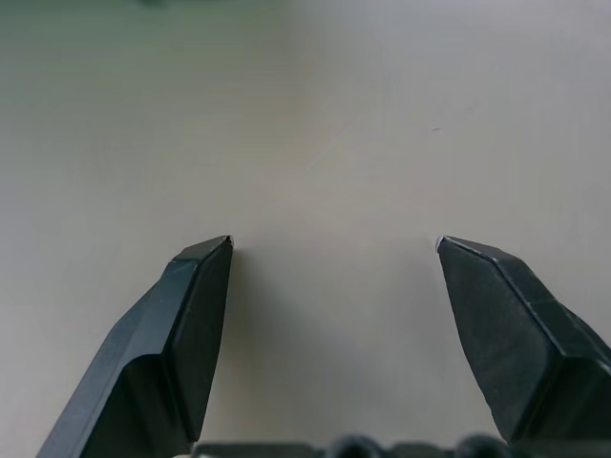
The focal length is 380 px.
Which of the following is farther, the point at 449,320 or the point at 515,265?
the point at 449,320

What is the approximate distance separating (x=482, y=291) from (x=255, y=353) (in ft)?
0.182

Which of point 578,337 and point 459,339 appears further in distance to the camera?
point 459,339

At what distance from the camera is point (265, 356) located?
0.095 m

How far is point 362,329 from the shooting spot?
100 mm

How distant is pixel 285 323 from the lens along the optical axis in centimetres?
9.8

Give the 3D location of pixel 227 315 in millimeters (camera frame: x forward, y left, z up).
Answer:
(97, 20, -22)

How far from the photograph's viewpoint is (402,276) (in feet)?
0.346

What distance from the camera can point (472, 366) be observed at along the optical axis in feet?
0.279

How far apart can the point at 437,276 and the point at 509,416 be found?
0.139ft

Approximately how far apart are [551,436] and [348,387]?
0.145 feet

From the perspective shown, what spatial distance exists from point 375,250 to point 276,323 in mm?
35

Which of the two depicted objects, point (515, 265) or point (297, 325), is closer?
point (515, 265)

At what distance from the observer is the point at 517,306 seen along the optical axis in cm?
6.8

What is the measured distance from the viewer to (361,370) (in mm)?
96

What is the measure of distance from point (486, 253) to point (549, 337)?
24mm

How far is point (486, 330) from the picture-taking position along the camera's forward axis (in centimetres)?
7.9

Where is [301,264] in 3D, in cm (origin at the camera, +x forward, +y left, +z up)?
(10.5, 0.1, -1.0)

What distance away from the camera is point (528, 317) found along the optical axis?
0.066 m

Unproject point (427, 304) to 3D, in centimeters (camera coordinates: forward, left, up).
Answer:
(10.2, -3.3, -2.0)

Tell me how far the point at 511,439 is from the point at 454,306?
0.032 m
